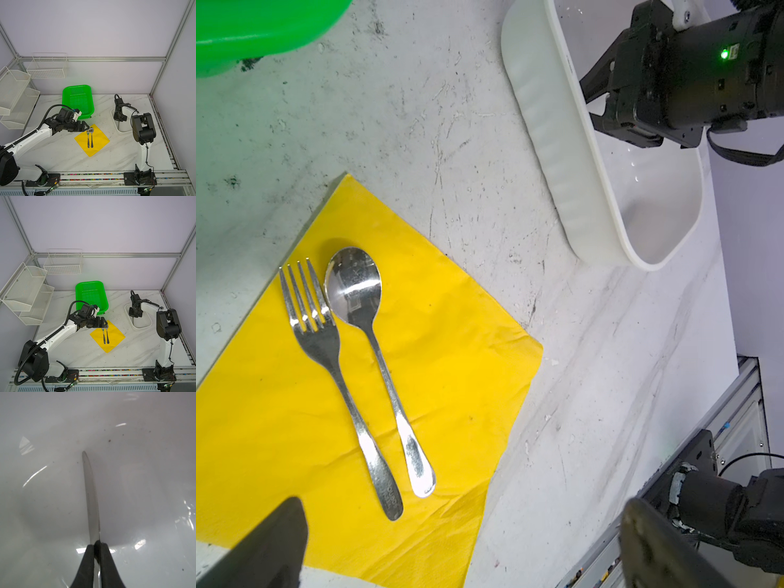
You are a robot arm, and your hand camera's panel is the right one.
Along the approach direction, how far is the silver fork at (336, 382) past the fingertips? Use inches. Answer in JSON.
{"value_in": 4.6}

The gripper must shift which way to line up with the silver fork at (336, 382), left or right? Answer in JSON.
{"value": "left"}

